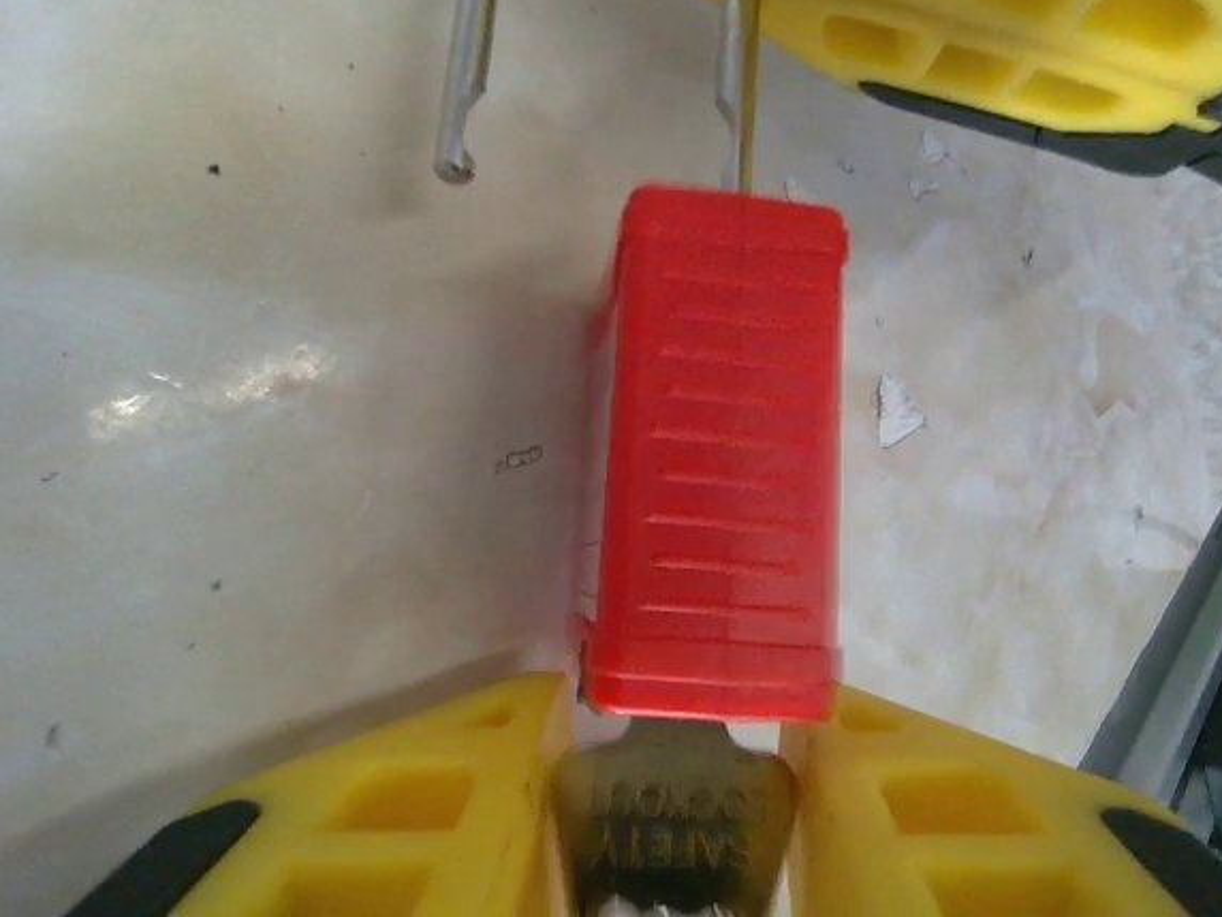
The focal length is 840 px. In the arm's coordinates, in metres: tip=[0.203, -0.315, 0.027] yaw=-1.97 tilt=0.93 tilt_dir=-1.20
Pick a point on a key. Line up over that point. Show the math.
Key: at (674, 832)
Where the gripper would land: (614, 703)
Gap right in the picture ≈ -0.012 m (as if seen from straight overhead; perspective puts the point's pixel right of the landing spot)
Gap up in the picture ≈ -0.006 m
Picture right, in the arm's axes = (cos(yaw), sin(yaw)) = (cos(-1.97), sin(-1.97)) = (-0.389, -0.921)
Picture up, in the arm's axes = (-sin(yaw), cos(yaw)) = (0.921, -0.389)
Move = gap right · picture right + gap up · picture up = -0.012 · (-0.389, -0.921) + (-0.006) · (0.921, -0.389) = (-0.001, 0.013) m
New position = tip + move = (0.203, -0.315) + (-0.001, 0.013) = (0.202, -0.302) m
Length of the move = √((-0.001)² + 0.013²) = 0.013 m
Lined up already (within 0.02 m)? 0.013 < 0.02, so yes
